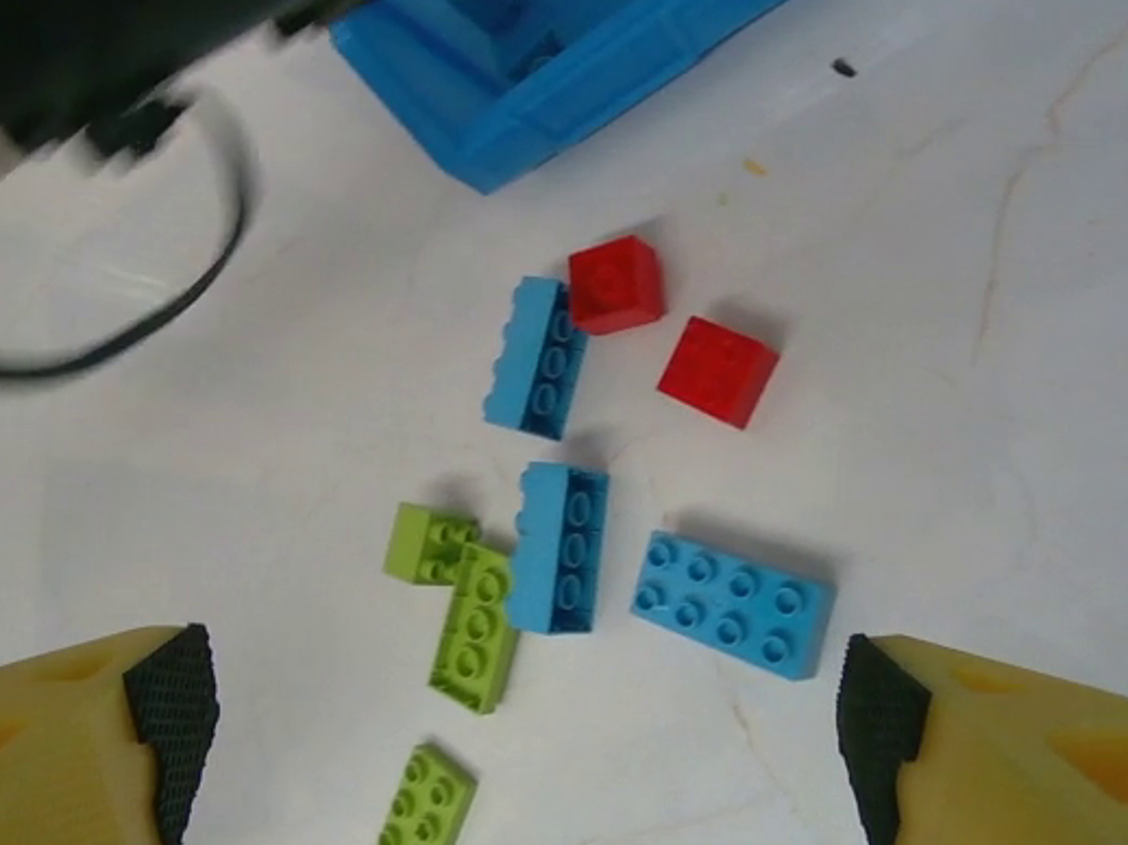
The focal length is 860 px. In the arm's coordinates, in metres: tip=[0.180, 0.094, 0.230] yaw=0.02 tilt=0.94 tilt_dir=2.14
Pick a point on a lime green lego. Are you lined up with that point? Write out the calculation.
Lime green lego: pixel (436, 793)
Going straight down, the gripper lands at: (943, 645)
Offset right in the picture ≈ -0.199 m
Offset up in the picture ≈ -0.061 m
Picture right, in the arm's axes = (cos(yaw), sin(yaw)) = (cos(0.02), sin(0.02)) = (1.000, 0.020)
Picture up, in the arm's axes = (-sin(yaw), cos(yaw)) = (-0.020, 1.000)
Move = offset right · picture right + offset up · picture up = -0.199 · (1.000, 0.020) + (-0.061) · (-0.020, 1.000) = (-0.198, -0.065) m
New position = tip + move = (0.180, 0.094) + (-0.198, -0.065) = (-0.018, 0.029) m
Distance to move = √((-0.198)² + (-0.065)²) = 0.208 m
Lined up (within 0.02 m)? 0.208 ≥ 0.02, so no
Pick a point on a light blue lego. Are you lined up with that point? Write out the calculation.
Light blue lego: pixel (761, 615)
Going straight down, the gripper lands at: (943, 645)
Offset right in the picture ≈ -0.051 m
Offset up in the picture ≈ 0.010 m
Picture right, in the arm's axes = (cos(yaw), sin(yaw)) = (cos(0.02), sin(0.02)) = (1.000, 0.020)
Picture up, in the arm's axes = (-sin(yaw), cos(yaw)) = (-0.020, 1.000)
Move = offset right · picture right + offset up · picture up = -0.051 · (1.000, 0.020) + 0.010 · (-0.020, 1.000) = (-0.051, 0.009) m
New position = tip + move = (0.180, 0.094) + (-0.051, 0.009) = (0.129, 0.103) m
Distance to move = √((-0.051)² + 0.009²) = 0.052 m
Lined up (within 0.02 m)? 0.052 ≥ 0.02, so no
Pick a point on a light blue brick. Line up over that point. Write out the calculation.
Light blue brick: pixel (543, 343)
Going straight down, the gripper lands at: (943, 645)
Offset right in the picture ≈ -0.129 m
Offset up in the picture ≈ 0.117 m
Picture right, in the arm's axes = (cos(yaw), sin(yaw)) = (cos(0.02), sin(0.02)) = (1.000, 0.020)
Picture up, in the arm's axes = (-sin(yaw), cos(yaw)) = (-0.020, 1.000)
Move = offset right · picture right + offset up · picture up = -0.129 · (1.000, 0.020) + 0.117 · (-0.020, 1.000) = (-0.131, 0.114) m
New position = tip + move = (0.180, 0.094) + (-0.131, 0.114) = (0.049, 0.208) m
Distance to move = √((-0.131)² + 0.114²) = 0.174 m
Lined up before the move (within 0.02 m)? 0.174 ≥ 0.02, so no
